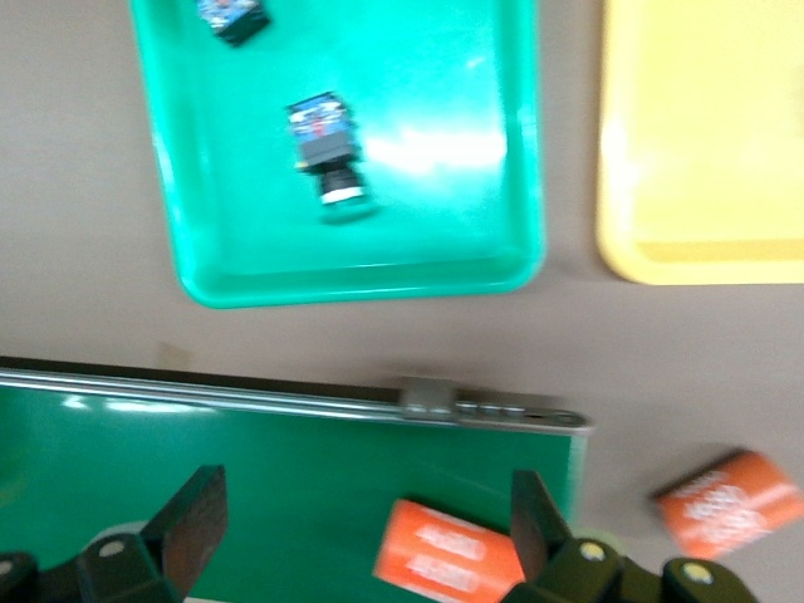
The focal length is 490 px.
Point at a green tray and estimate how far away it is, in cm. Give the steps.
Location: (436, 78)
Opposite edges: (158, 154), (538, 140)
Apparent size = √((538 - 158)² + (154 - 140)²) = 380 px
Real size ≈ 25.1 cm
Distance from the camera = focal length · real size / apparent size = 490 · 25.1 / 380 = 32.4 cm
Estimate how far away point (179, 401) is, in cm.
31.3
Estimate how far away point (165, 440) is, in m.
0.32
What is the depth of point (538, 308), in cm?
34.3
